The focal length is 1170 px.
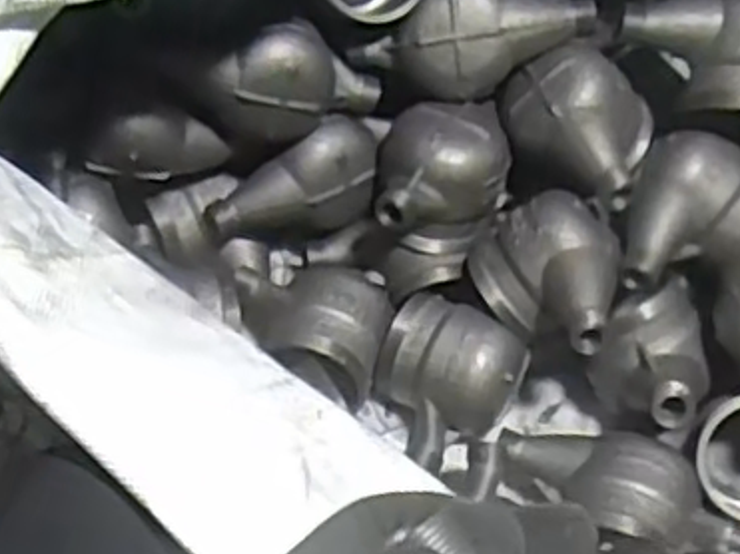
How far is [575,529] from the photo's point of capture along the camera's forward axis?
306 mm

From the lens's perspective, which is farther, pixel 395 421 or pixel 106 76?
pixel 395 421

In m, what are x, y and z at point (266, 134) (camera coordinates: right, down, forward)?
(-0.066, -0.090, 0.743)

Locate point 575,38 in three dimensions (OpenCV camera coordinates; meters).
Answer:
(0.131, -0.152, 0.758)

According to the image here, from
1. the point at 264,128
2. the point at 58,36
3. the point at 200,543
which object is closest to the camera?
the point at 200,543

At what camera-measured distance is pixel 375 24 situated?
0.736m

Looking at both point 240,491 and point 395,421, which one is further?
point 395,421

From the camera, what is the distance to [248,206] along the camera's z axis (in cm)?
76.7

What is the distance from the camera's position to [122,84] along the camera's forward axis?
0.715m

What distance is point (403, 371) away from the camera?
75.0 cm

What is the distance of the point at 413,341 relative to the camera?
74.6 centimetres

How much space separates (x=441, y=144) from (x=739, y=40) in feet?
0.613

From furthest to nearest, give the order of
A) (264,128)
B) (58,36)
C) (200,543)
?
(264,128) > (58,36) > (200,543)

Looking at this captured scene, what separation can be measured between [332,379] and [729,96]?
0.983 ft

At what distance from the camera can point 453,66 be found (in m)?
0.740

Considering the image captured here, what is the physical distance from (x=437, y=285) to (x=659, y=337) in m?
0.145

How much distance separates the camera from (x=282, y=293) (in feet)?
2.479

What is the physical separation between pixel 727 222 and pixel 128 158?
374mm

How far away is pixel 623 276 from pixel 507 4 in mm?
184

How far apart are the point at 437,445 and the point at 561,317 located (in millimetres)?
114

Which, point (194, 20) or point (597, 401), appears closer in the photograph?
point (194, 20)

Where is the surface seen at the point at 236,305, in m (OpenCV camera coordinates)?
(-0.086, 0.019, 0.751)

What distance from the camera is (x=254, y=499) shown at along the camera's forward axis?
455 mm
